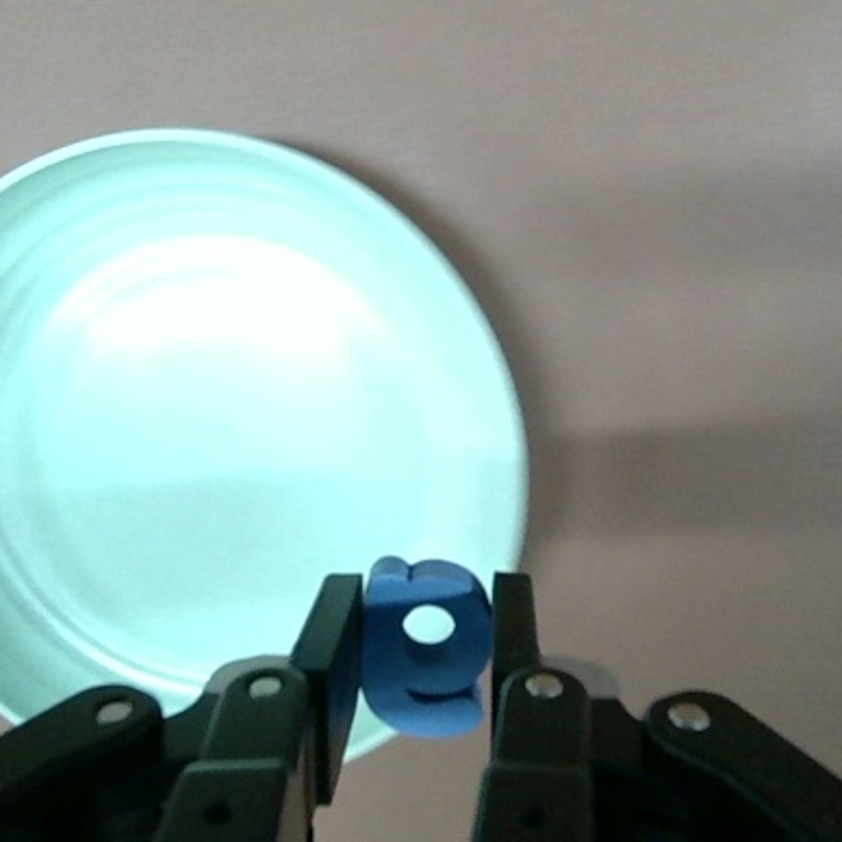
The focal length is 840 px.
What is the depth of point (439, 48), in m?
0.250
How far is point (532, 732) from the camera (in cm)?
10.6
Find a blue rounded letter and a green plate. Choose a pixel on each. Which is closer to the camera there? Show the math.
Blue rounded letter: at (428, 647), depth ≈ 15.1 cm
Green plate: at (189, 432), depth ≈ 26.5 cm
Comparison: 15.1 < 26.5
Closer to the camera: blue rounded letter
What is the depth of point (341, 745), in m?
0.137
